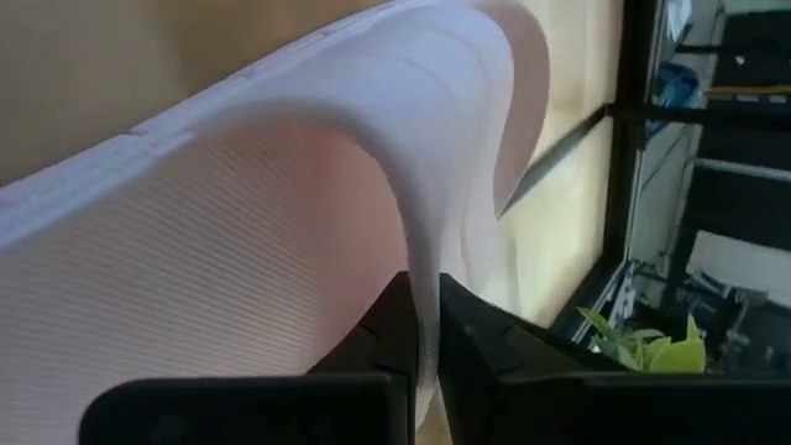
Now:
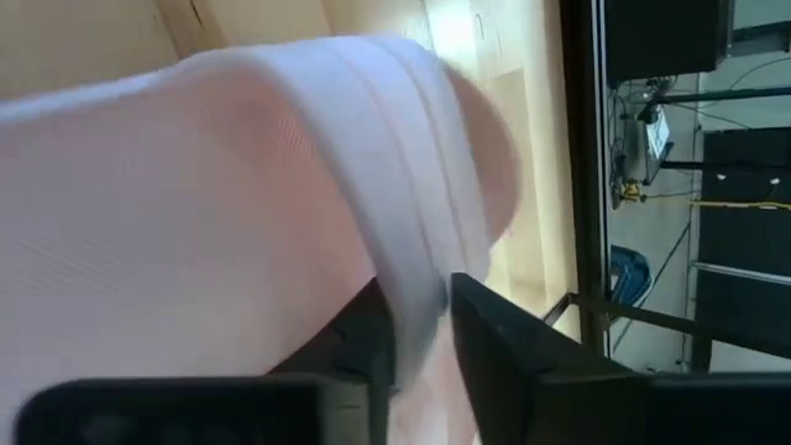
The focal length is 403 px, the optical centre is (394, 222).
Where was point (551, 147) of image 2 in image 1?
out of view
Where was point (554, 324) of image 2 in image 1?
[587, 144]
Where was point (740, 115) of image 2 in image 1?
out of view
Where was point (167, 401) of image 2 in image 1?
on the gripper
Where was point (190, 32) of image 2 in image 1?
out of view
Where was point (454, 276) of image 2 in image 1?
on the gripper
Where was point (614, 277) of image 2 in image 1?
[659, 93]
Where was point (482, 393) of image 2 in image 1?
on the gripper
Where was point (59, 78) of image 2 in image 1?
out of view
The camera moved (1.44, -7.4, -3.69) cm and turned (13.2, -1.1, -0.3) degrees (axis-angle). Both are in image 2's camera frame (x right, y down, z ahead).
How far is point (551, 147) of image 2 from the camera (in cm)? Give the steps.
In image 1: out of view, so can't triangulate
Estimated depth ~ 29.4 cm
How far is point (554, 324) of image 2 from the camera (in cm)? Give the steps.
In image 1: (587, 144)
Lens distortion: small
Without the rotation = (587, 144) rotated by (-13.2, 1.1, 0.3) degrees = (593, 239)
Disparity in y = 239 - 324 = -85 px
Pixels from centre = 239 - 222 = 17 px
Depth = (focal length * move down - pixels from centre * move ahead) / disparity = (403 * (-7.4) - 17 * (-3.69)) / (-85) = (-2982.2 - (-62.73)) / (-85) = -2919.47 / (-85) = 34.3 cm
